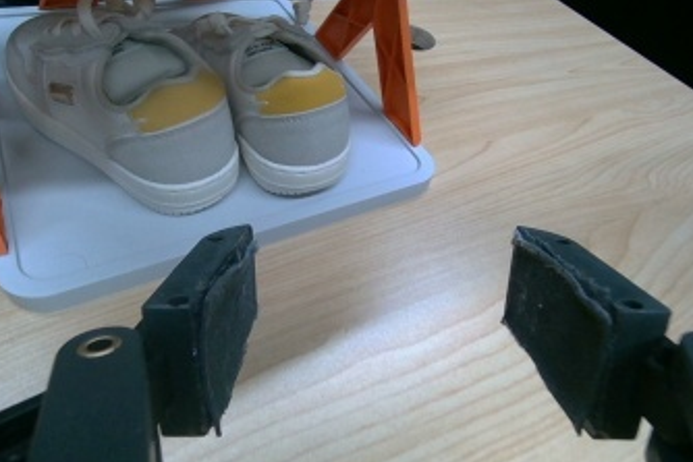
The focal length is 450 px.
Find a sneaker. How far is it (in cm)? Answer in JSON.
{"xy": [121, 96], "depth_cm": 20.1}
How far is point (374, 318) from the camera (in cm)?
22.4
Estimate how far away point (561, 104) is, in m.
0.385
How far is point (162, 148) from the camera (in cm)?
20.5
